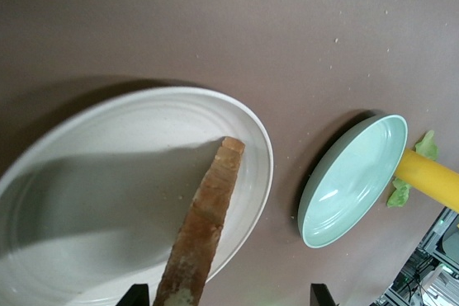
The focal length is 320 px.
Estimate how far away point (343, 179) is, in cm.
42.9
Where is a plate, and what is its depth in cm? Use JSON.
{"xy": [355, 171], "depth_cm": 44.0}
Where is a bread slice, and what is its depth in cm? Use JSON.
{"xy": [186, 273], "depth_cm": 15.9}
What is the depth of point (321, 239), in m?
0.448
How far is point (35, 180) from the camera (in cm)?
16.1
